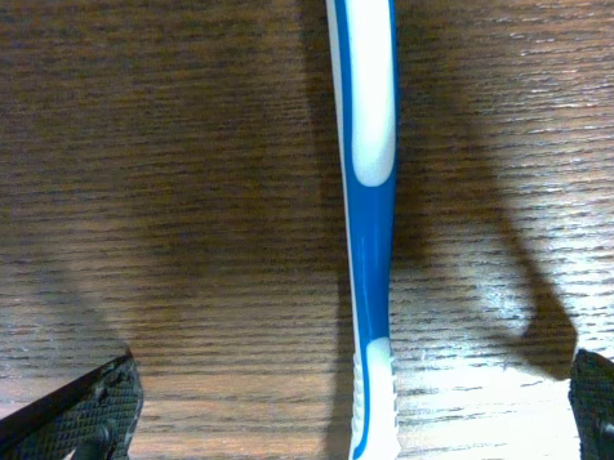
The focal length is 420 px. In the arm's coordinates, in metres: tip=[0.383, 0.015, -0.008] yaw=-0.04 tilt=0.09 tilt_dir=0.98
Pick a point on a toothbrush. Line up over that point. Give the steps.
Toothbrush: at (360, 14)
Going straight down, the gripper lands at: (339, 369)
Gap right in the image ~ 0.003 m
Gap up in the image ~ 0.073 m
Image right, in the arm's axes = (cos(yaw), sin(yaw)) = (cos(-0.04), sin(-0.04)) = (0.999, -0.040)
Image up, in the arm's axes = (-sin(yaw), cos(yaw)) = (0.040, 0.999)
Move = gap right * image right + gap up * image up = 0.003 * (0.999, -0.040) + 0.073 * (0.040, 0.999) = (0.006, 0.073) m
New position = tip + move = (0.383, 0.015) + (0.006, 0.073) = (0.389, 0.088) m
Length of the move = sqrt(0.006**2 + 0.073**2) = 0.073 m
Lined up already (within 0.02 m)? 0.073 >= 0.02, so no
